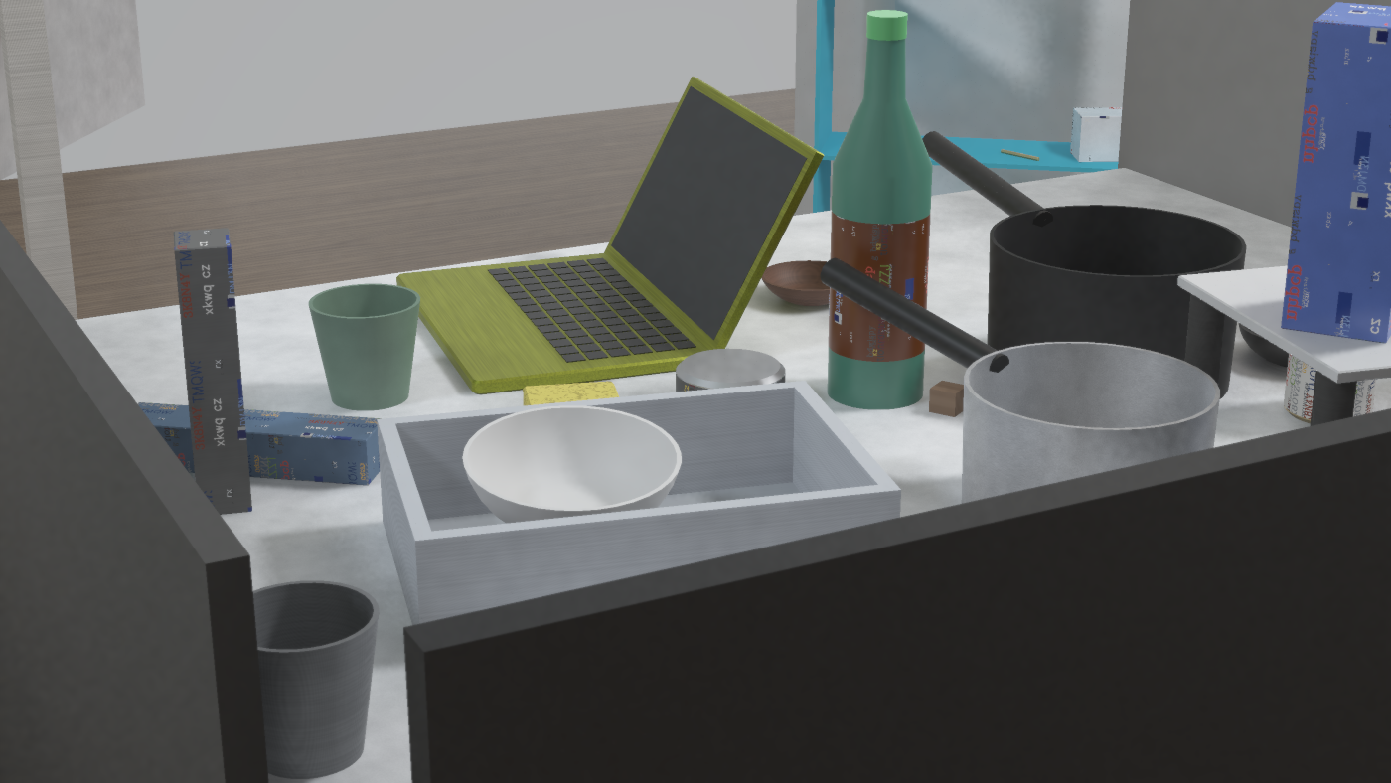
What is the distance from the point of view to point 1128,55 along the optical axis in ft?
7.501

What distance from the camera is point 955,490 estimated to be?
1.481 m

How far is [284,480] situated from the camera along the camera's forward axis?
4.913 feet

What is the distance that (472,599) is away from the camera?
124.5 cm

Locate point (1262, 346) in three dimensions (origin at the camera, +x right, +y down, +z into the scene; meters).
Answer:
(0.460, -0.037, 1.700)

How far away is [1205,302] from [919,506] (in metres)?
0.244

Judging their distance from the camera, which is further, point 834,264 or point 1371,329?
point 834,264

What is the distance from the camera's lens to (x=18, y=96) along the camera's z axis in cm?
385.2

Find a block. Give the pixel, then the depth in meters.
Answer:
[946,398], 1.612 meters

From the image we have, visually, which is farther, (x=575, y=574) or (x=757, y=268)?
(x=757, y=268)

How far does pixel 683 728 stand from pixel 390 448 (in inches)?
25.18

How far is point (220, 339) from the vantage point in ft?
4.587

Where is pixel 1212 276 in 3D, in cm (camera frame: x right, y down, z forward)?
(36.3, -8.1, 147.3)

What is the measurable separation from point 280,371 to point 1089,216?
68.2cm

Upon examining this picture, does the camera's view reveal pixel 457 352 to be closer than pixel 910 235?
No

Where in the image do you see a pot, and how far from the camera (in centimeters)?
(1052, 396), 150.0 centimeters

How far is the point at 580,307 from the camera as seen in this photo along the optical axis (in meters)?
1.823

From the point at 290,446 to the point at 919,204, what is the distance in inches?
19.66

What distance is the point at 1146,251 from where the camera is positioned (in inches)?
69.04
